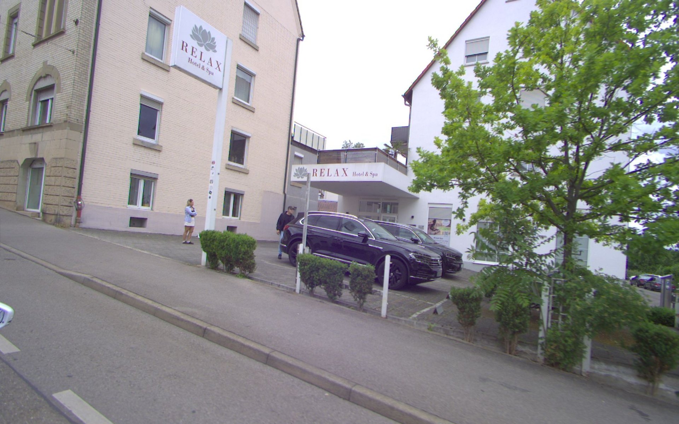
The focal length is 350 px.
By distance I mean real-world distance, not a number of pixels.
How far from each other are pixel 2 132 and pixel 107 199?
7422 millimetres

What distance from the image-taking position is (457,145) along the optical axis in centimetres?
504

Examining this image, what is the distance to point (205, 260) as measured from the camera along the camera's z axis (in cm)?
810

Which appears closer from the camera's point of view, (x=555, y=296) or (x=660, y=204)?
(x=555, y=296)

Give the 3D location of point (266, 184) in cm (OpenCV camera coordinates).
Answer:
(-426, -203, 1995)

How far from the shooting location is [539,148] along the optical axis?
474 cm

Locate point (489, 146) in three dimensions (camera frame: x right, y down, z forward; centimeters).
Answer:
(213, -104, 502)

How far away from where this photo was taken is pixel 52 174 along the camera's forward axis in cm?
1182

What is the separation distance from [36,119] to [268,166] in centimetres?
1007

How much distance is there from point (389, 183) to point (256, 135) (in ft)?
27.3

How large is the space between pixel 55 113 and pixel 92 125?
1316 mm

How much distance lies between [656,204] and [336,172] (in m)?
11.7

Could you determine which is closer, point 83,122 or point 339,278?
point 339,278

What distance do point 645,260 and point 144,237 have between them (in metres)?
13.7

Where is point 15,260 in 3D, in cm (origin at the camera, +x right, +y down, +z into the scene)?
(-617, 72, 662)

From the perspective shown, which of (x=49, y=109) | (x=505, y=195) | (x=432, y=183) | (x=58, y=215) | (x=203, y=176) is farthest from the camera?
(x=203, y=176)

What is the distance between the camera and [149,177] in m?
14.2

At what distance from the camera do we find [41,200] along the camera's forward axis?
42.0 ft

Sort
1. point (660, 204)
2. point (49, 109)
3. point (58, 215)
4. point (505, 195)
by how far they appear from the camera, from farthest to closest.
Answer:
point (49, 109)
point (58, 215)
point (660, 204)
point (505, 195)

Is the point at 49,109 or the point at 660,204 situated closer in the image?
the point at 660,204

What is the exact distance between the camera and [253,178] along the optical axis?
19.0 meters

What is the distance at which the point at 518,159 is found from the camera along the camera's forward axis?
5790 mm

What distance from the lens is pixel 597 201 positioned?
6.97m
